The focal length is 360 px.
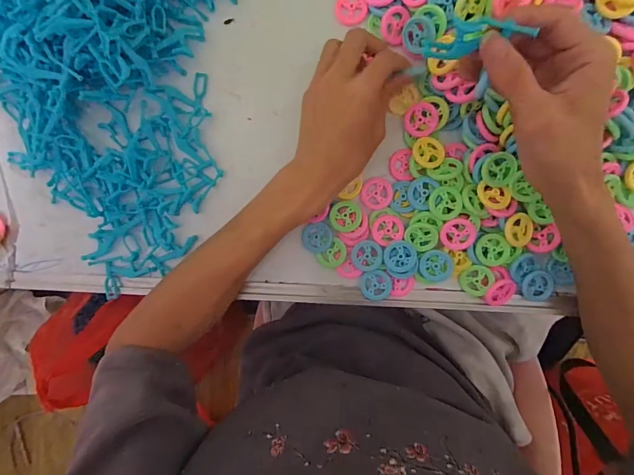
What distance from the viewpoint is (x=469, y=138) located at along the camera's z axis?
313 mm

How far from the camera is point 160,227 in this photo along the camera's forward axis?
13.97 inches

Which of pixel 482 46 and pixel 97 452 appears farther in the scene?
pixel 97 452

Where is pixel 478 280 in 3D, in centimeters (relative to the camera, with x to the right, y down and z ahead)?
(15.1, 4.0, 33.4)

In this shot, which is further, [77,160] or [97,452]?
[77,160]

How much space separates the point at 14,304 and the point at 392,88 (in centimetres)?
104.0

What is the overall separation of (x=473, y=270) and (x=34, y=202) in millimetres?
441

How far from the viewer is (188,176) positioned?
1.154 ft

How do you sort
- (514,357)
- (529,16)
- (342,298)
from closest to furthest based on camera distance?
(529,16), (342,298), (514,357)

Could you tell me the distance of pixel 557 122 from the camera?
0.22m

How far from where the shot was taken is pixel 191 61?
0.34 m

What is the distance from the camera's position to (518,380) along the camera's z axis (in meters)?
0.50

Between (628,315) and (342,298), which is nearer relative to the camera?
(628,315)

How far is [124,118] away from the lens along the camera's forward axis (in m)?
0.35

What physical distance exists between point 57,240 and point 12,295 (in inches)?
28.12

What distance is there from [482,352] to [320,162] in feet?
1.08

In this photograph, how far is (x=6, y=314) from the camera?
87.0 centimetres

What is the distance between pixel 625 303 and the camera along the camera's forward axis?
10.70 inches

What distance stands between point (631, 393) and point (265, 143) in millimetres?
386

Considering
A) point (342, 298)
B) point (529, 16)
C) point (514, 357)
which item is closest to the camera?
point (529, 16)

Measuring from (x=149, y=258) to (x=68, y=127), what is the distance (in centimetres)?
14.3

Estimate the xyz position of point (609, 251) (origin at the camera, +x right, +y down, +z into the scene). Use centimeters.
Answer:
(21.3, 1.0, 26.1)

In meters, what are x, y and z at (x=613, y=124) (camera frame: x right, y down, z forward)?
(0.247, -0.094, 0.298)
